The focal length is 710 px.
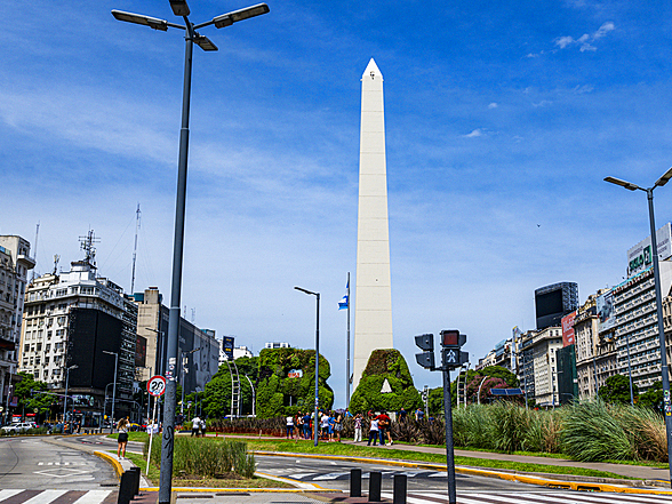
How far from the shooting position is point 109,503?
1420 cm

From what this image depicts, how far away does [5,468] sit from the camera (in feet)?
82.3

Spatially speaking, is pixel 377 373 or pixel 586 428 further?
pixel 377 373

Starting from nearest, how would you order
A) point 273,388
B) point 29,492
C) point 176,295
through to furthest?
point 176,295
point 29,492
point 273,388

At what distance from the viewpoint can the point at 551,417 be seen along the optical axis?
1164 inches

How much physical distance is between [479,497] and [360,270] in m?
35.9

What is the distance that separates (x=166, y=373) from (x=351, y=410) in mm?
41039

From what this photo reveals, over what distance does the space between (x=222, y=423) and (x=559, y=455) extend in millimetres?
33333

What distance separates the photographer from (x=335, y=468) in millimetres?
26025

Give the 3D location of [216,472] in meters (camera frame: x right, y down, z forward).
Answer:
(-3.25, 6.05, 19.92)

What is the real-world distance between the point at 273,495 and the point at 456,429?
18772 mm

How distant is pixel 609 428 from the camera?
25.7 m

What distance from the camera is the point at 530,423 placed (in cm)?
2988

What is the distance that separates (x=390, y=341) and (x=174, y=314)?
136 feet

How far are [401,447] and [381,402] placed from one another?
14.2 metres

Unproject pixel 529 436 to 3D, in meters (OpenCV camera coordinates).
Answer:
(8.10, 7.67, 29.57)

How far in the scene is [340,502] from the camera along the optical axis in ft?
47.4

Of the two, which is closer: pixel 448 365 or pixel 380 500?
pixel 448 365

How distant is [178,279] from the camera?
10.1 m

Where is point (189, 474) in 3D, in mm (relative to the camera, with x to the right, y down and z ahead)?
(-3992, 6093, 19910)

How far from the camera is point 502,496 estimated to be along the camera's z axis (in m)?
15.7

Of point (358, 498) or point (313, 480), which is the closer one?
point (358, 498)

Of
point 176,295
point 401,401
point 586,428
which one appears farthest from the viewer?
point 401,401
